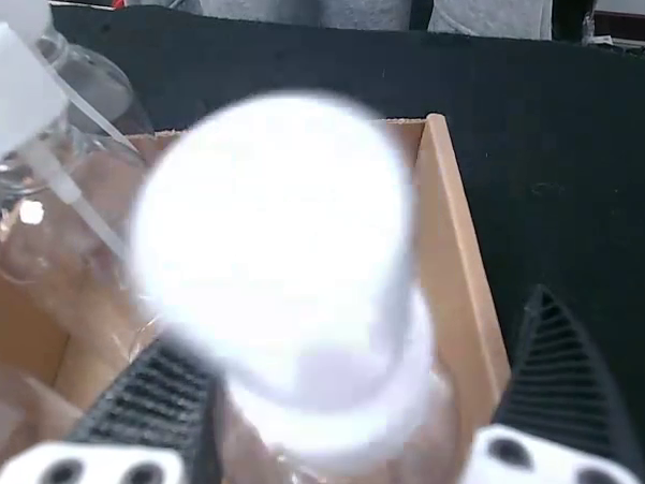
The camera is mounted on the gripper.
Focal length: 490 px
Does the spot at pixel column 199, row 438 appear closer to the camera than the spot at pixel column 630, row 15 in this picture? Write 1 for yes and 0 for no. 1
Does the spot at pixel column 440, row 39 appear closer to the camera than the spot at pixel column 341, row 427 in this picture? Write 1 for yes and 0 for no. 0
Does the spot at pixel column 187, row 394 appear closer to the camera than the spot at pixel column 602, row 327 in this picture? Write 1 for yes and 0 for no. 1
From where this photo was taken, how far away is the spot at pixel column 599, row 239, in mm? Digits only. 200
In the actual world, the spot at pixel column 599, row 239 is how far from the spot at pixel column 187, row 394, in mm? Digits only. 178
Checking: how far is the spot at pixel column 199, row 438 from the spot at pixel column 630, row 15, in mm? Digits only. 1003
